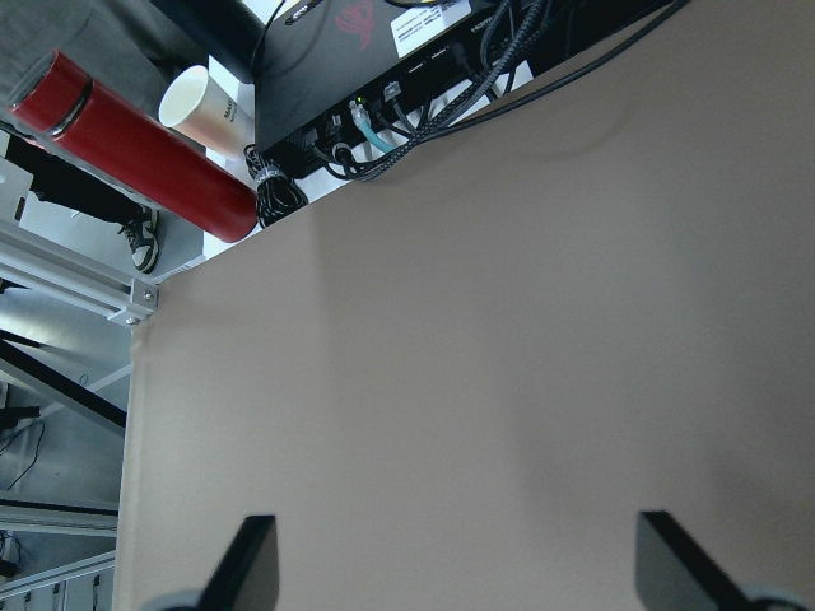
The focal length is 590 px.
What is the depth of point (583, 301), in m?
0.317
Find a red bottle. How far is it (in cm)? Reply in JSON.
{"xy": [57, 98], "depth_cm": 44.2}
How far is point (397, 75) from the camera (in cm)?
49.0
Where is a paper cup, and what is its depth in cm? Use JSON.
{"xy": [196, 107], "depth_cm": 57.7}
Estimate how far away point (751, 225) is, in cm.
28.4
